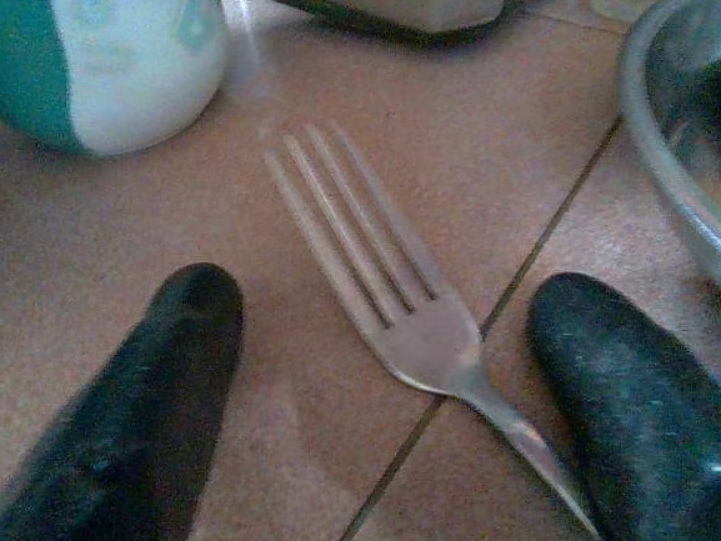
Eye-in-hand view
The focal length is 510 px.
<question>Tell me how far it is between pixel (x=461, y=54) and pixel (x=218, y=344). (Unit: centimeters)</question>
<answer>About 13.2 cm.</answer>
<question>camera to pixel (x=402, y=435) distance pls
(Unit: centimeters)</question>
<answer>About 9.5 cm.</answer>
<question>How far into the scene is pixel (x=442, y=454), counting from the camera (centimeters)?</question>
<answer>About 9.2 cm.</answer>
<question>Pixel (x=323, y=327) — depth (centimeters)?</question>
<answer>About 11.0 cm.</answer>
